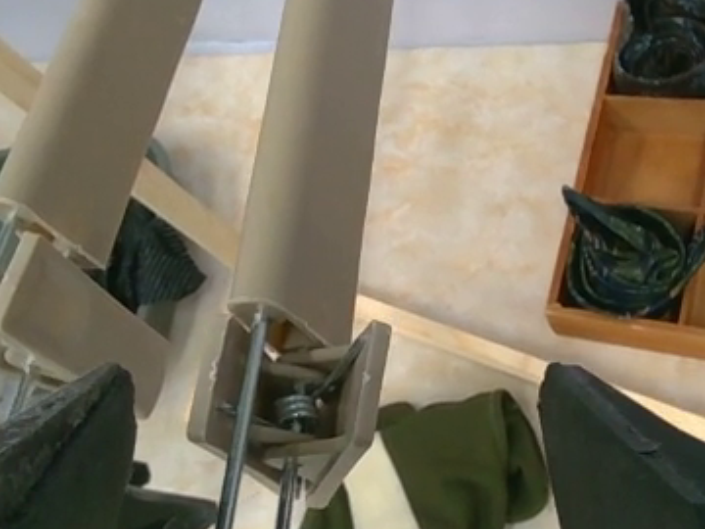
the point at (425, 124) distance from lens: 73.6 cm
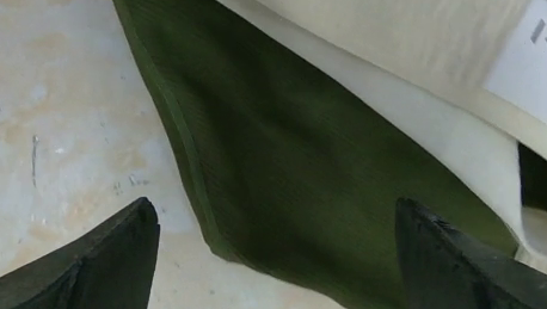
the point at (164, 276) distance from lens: 20.4 cm
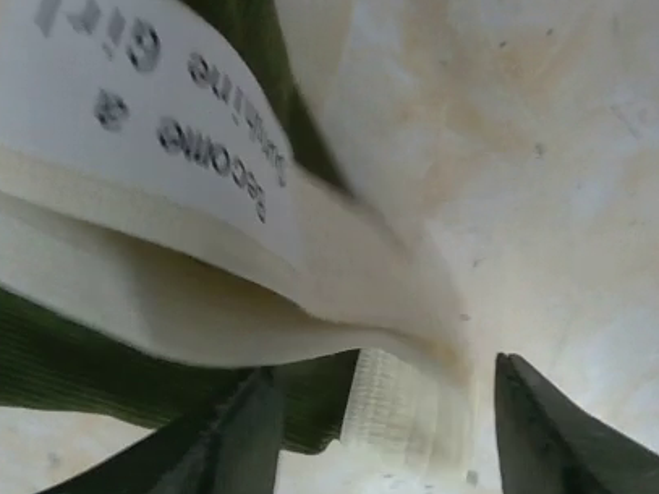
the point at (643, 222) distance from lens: 17.8 cm
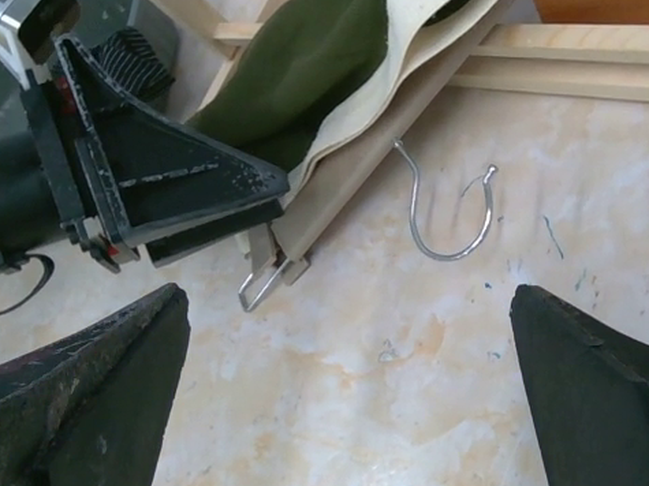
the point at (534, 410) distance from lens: 13.1 cm
